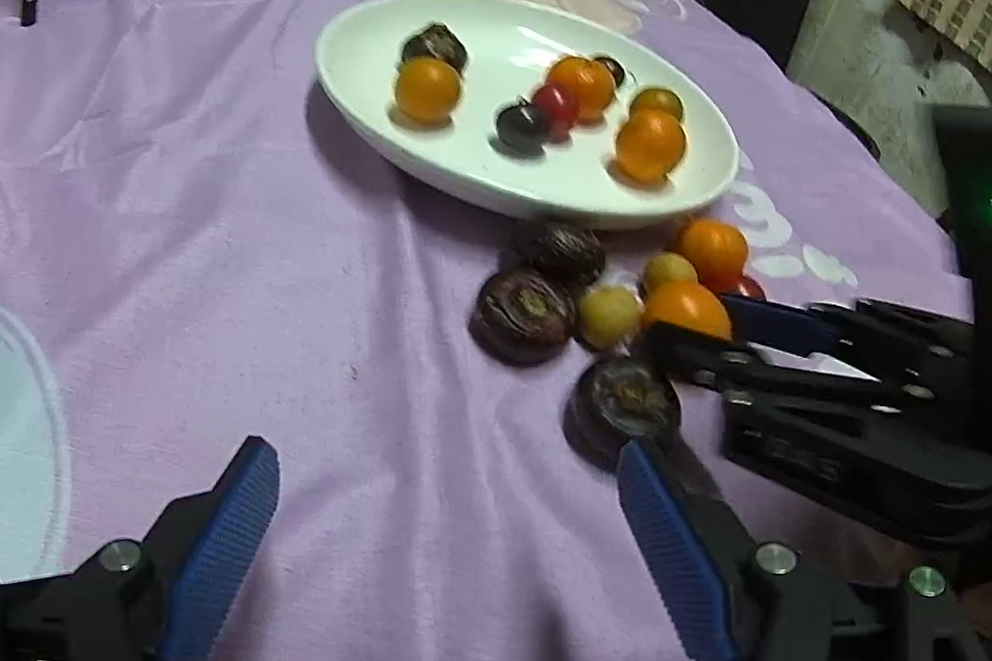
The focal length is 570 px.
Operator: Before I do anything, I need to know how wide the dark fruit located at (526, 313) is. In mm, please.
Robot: 38 mm.
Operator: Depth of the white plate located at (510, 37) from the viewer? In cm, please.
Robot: 39.6 cm.
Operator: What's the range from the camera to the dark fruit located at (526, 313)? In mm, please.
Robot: 210 mm.
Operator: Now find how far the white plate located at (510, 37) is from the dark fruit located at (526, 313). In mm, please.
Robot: 273 mm.
